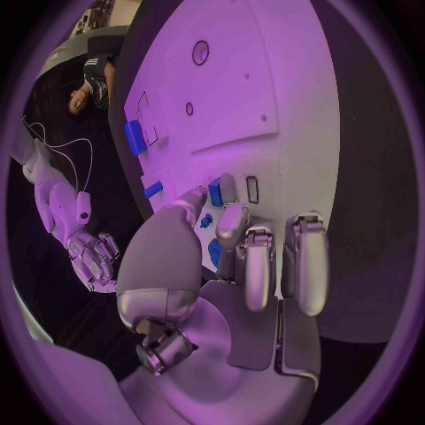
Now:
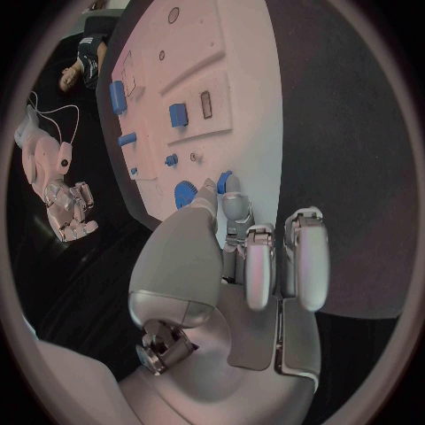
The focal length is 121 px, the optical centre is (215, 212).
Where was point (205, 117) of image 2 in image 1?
[251, 201]
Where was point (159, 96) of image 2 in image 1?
[189, 155]
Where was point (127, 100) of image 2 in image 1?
[146, 142]
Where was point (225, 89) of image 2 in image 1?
[276, 179]
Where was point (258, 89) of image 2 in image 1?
[312, 186]
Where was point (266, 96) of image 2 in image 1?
[318, 195]
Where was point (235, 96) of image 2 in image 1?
[286, 187]
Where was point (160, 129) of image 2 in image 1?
[192, 188]
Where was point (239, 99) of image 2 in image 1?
[290, 191]
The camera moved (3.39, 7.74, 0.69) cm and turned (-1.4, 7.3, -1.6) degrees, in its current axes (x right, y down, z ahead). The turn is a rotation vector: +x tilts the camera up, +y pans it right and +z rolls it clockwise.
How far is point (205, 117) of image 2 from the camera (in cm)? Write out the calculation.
Match in image 1: (251, 201)
Lens distortion: too large to triangulate
Estimated depth ≈ 12.5 cm
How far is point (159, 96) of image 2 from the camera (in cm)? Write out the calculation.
Match in image 1: (189, 155)
Lens distortion: too large to triangulate
Estimated depth ≈ 14.7 cm
